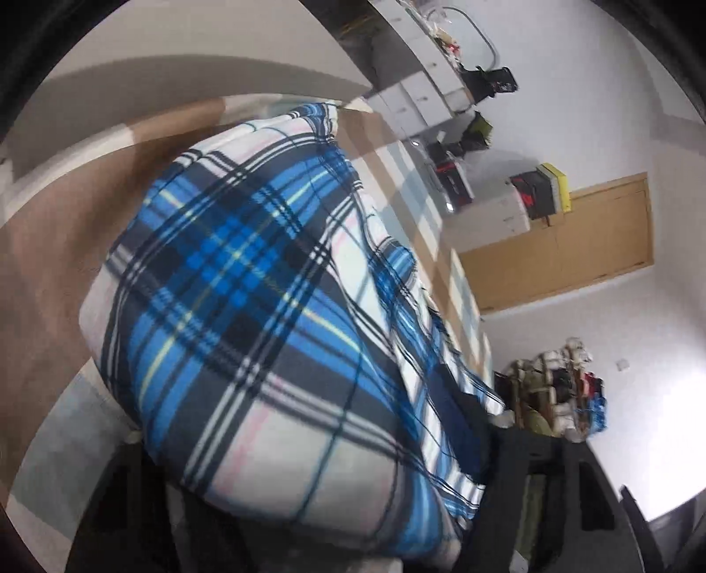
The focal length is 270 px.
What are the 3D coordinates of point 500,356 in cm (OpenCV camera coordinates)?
(117.8, 44.9, 193.0)

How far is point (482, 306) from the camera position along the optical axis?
2344 mm

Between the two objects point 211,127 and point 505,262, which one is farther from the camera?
point 505,262

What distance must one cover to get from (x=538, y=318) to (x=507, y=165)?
1.321 meters

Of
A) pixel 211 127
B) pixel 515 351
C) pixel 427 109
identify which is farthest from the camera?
pixel 515 351

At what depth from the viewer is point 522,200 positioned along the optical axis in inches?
52.26

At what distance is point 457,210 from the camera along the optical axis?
146.9 centimetres

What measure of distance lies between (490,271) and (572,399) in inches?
51.39

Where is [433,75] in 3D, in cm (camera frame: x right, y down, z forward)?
(43.1, -120.8, 103.7)

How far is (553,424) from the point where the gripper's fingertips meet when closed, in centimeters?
151.4

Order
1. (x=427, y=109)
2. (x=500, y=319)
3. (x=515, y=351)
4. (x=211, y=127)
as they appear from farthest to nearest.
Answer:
1. (x=500, y=319)
2. (x=515, y=351)
3. (x=427, y=109)
4. (x=211, y=127)

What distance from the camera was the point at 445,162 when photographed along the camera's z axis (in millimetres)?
1233

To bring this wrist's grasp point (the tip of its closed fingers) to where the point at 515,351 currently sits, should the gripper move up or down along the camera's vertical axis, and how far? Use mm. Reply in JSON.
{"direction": "down", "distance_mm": 377}

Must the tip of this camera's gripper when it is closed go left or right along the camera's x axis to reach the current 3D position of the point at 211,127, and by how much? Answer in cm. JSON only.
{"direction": "left", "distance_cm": 8.0}

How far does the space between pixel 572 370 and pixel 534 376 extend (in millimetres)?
273

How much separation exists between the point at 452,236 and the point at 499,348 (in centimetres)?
107.5

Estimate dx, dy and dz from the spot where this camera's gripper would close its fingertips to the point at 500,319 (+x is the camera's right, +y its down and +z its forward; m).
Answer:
(1.350, 0.139, 2.117)

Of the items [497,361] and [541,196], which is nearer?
[541,196]

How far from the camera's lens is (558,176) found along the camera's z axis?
3.834ft

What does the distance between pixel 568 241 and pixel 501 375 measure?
1243 mm

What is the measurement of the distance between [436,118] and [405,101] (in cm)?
19.8

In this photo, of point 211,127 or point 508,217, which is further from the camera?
point 508,217

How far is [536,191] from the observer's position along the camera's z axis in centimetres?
129.2

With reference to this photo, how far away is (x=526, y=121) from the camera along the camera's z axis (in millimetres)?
1274

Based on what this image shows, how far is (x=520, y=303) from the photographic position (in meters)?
2.171

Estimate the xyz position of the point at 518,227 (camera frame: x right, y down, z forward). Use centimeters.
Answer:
(99.3, -43.9, 137.8)

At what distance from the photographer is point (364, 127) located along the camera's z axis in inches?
13.64
